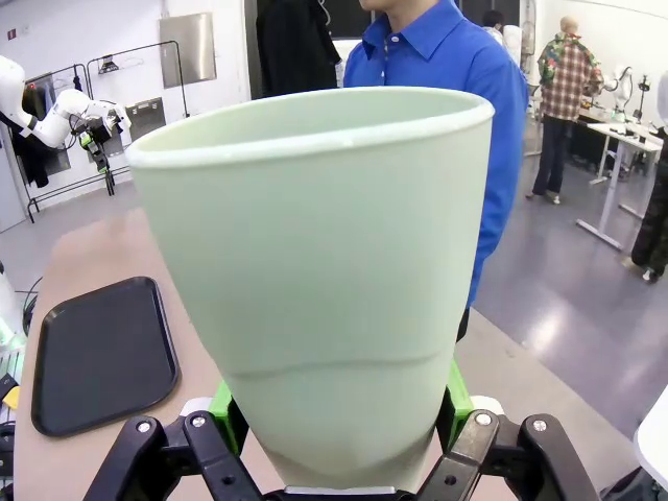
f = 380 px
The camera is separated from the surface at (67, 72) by 273 centimeters.
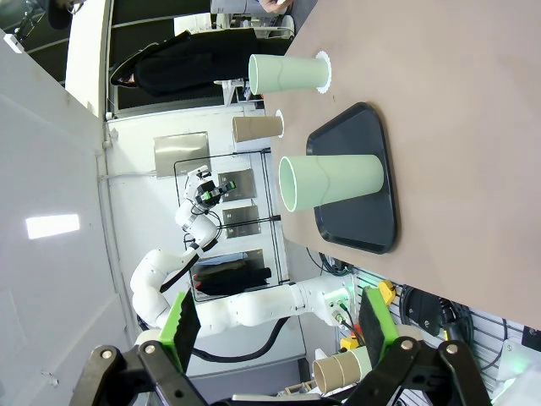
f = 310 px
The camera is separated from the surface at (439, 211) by 37 centimeters.
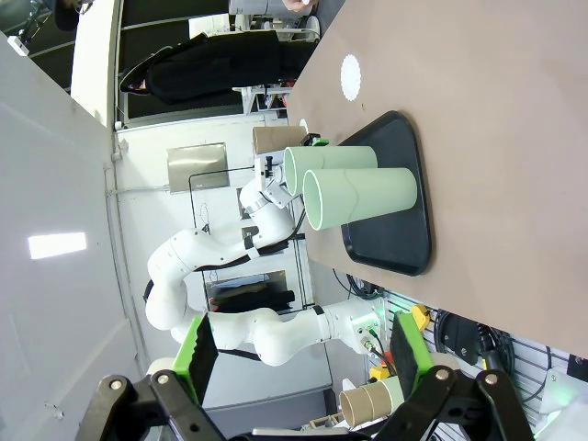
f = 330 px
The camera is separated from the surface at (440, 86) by 38 centimeters.
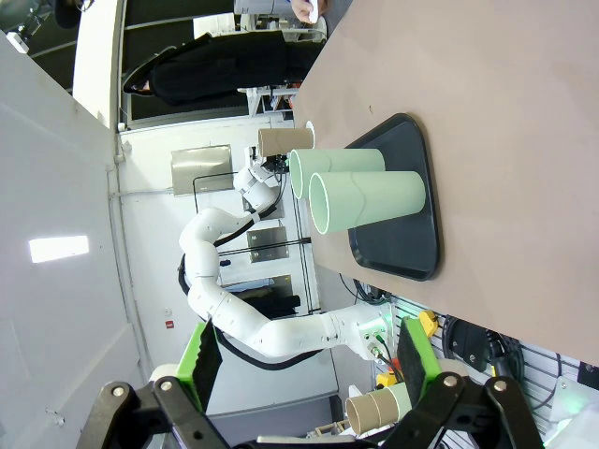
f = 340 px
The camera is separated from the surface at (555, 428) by 36 centimeters.
